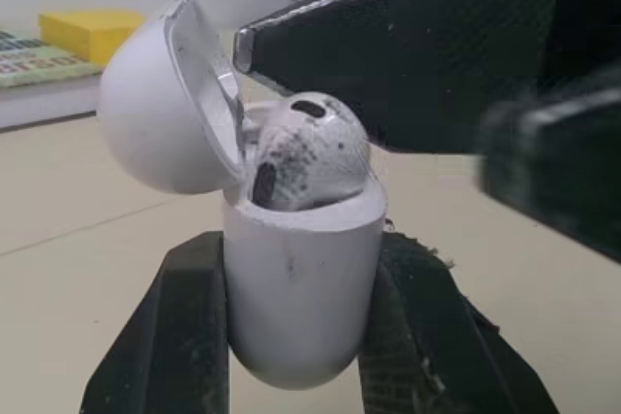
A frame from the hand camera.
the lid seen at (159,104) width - 0.7 inches.
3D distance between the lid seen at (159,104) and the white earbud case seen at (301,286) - 1.0 inches.
